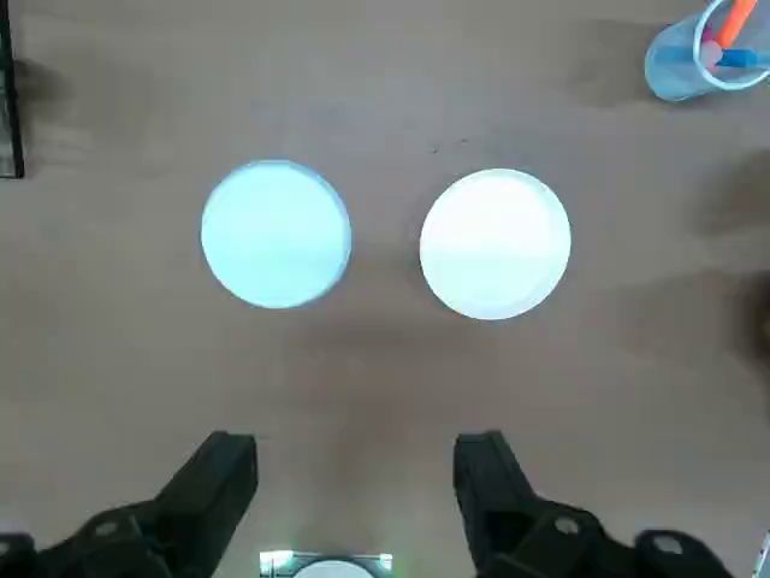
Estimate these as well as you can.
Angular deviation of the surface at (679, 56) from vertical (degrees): 6
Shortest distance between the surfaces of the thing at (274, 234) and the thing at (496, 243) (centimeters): 8.4
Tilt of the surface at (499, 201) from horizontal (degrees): 19
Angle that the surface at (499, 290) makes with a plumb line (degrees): 78
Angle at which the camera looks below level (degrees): 76
